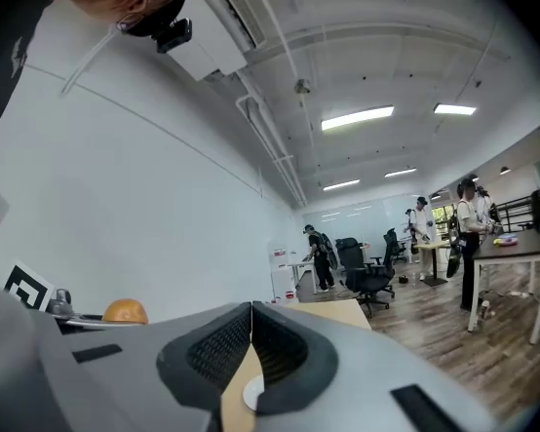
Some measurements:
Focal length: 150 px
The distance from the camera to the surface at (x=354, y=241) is 85.8 in.
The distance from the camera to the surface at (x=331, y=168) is 185.6 in.
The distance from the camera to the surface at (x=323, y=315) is 27.7 in.
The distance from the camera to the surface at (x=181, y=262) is 30.9 in.
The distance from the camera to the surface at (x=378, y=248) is 169.0 in.
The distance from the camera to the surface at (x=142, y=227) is 23.5 in.
